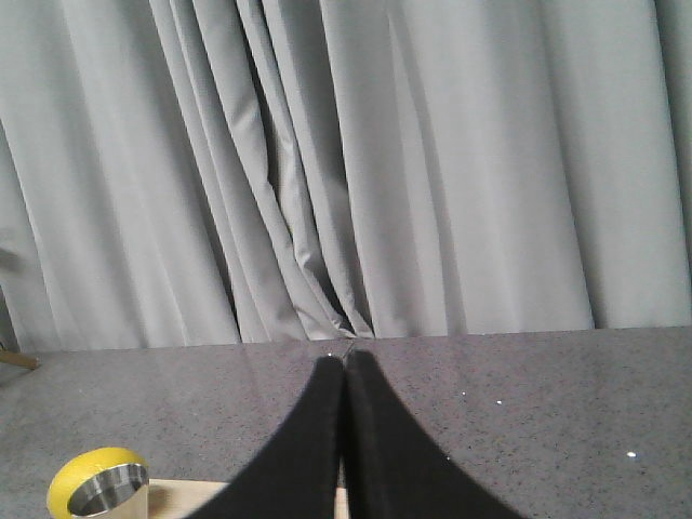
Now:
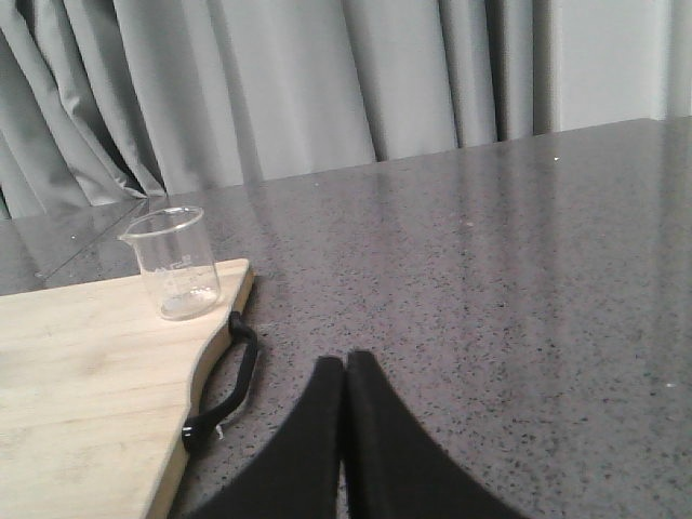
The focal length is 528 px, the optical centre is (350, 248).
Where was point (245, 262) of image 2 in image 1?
hidden
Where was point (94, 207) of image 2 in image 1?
[311, 341]
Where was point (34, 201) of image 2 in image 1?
[262, 331]
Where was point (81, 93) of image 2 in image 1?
[312, 250]
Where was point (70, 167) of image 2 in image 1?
[294, 305]
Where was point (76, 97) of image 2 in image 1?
[307, 254]
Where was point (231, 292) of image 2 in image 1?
out of view
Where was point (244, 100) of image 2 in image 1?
[455, 255]
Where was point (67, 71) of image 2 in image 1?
[302, 232]
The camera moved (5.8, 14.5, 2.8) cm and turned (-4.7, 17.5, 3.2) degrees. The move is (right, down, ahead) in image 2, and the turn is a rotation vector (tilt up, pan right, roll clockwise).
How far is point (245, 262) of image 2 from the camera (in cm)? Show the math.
In image 1: hidden, so can't triangulate
Depth: about 40.0 cm
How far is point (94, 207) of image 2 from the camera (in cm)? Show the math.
In image 1: (311, 341)
Lens distortion: small
Without the rotation = (311, 341) rotated by (4.7, -17.5, -3.2) degrees = (146, 308)
Parallax in y = 308 - 207 = 101 px
Pixels from centre = 308 - 248 = 60 px
Depth = (focal length * move down - pixels from centre * move ahead) / parallax = (528 * 14.5 - 60 * 2.8) / 101 = (7656 - 168) / 101 = 7488 / 101 = 74.1 cm
